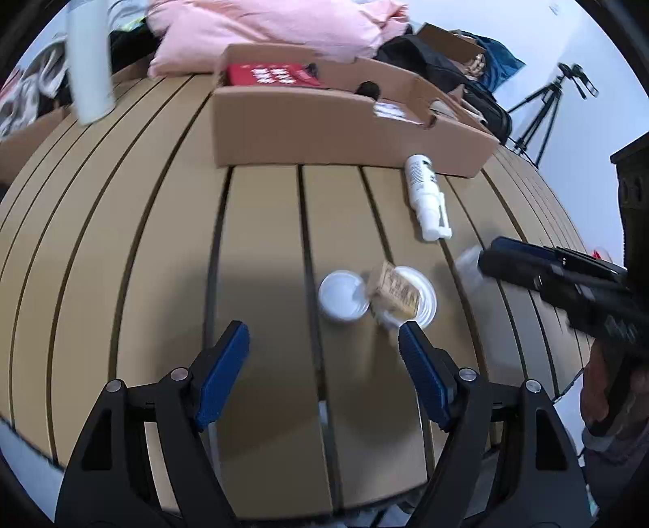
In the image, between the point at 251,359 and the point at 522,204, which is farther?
the point at 522,204

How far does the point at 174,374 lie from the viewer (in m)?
0.07

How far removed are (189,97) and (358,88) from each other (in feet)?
0.80

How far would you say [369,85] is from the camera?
0.30 metres

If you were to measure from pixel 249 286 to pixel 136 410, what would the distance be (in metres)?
0.09

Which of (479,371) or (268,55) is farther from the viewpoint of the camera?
(268,55)

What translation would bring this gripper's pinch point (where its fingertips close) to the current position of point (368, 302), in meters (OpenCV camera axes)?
(0.027, -0.010, 0.010)

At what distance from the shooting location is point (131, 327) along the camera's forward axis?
10.6 cm

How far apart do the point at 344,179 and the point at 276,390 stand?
17.2 centimetres

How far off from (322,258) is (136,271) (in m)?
0.12

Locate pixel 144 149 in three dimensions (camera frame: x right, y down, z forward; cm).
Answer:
(-17.3, -10.5, 17.9)

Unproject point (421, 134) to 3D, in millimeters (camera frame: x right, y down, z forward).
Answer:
(92, -116, 200)

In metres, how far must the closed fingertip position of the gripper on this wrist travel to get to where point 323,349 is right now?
0.01

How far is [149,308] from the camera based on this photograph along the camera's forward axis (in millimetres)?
115

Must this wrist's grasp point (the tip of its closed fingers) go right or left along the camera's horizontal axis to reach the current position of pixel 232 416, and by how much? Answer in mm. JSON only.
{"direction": "left", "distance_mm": 44}

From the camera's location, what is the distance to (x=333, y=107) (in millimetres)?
162

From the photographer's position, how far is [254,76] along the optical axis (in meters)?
0.23

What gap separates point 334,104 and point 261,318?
155 mm

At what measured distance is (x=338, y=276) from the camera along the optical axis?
0.14 m

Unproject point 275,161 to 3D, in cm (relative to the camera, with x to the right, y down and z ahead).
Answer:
(-3.9, -8.1, 19.5)

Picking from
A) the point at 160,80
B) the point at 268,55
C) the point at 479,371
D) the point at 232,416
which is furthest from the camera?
the point at 160,80

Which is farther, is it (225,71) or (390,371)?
(225,71)

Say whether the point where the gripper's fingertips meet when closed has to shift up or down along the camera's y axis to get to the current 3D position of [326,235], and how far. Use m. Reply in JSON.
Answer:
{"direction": "up", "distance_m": 0.050}

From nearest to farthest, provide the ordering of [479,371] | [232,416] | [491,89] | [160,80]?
1. [232,416]
2. [479,371]
3. [160,80]
4. [491,89]

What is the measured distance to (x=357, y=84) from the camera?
0.33m

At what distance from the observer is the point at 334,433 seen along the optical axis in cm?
10.5

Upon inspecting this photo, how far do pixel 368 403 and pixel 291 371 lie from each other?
46mm
